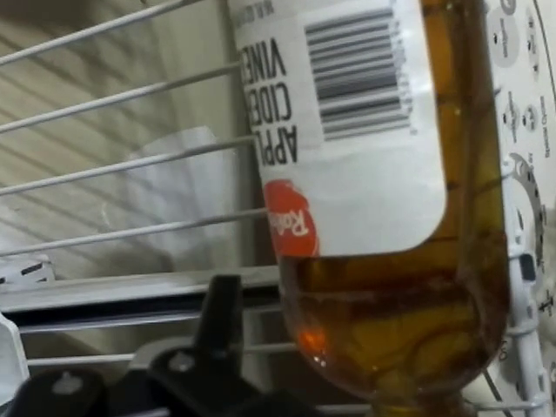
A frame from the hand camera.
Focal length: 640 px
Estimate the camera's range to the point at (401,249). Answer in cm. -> Approx. 14.2 cm
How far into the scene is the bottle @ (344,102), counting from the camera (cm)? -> Approx. 13.8 cm
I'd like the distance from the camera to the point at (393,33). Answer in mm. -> Approx. 134 mm
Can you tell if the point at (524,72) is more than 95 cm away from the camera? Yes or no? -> No
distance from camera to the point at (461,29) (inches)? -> Approx. 5.7 in
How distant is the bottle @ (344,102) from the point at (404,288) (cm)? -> Approx. 4.6 cm
